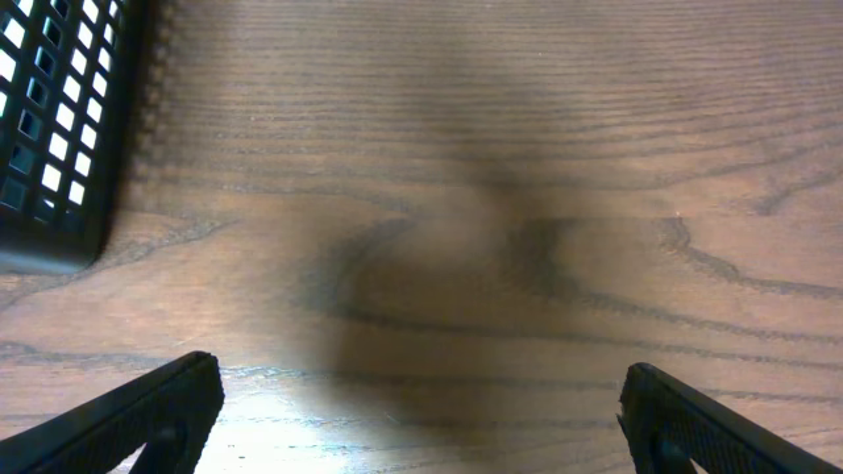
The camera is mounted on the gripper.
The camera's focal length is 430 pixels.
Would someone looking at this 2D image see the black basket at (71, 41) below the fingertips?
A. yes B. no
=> B.
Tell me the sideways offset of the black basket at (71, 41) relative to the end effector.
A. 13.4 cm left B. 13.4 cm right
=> A.
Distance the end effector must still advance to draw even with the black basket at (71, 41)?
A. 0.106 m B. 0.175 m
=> A.
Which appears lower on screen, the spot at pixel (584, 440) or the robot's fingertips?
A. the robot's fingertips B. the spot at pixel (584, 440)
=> B.
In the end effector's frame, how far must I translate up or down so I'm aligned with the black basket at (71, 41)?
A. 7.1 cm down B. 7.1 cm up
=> B.
